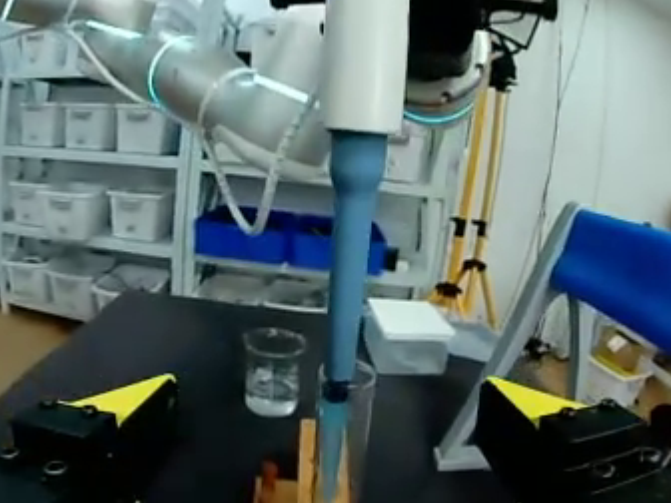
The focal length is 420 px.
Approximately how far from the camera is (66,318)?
2022mm

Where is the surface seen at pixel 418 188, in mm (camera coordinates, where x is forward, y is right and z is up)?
(1815, 364, 275)

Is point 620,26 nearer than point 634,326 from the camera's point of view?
No

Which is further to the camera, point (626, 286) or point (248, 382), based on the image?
point (248, 382)

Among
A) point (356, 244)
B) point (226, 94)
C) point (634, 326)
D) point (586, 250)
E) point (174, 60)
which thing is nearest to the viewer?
point (356, 244)

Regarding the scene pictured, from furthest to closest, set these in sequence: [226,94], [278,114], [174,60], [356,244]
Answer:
[174,60]
[226,94]
[278,114]
[356,244]

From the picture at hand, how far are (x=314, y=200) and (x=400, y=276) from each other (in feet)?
2.397

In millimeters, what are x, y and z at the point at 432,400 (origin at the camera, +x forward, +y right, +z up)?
(499, 122, -188)

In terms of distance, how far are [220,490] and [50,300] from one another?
2.117 metres

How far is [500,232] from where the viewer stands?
8.005 ft

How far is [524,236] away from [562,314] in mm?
667

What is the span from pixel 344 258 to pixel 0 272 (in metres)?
2.552

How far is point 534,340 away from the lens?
8.207 feet

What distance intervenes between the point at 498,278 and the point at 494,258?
136 mm

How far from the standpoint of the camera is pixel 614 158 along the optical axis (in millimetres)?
2396

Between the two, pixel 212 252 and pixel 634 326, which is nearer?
pixel 634 326

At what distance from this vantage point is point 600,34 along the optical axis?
221.0cm

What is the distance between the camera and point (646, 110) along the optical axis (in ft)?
7.651

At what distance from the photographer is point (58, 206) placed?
1.665m

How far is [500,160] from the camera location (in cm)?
235.0

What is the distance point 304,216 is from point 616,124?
221.6cm

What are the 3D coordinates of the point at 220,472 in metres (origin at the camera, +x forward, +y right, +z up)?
(0.333, -0.103, -0.200)

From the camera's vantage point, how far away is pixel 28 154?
171.9cm
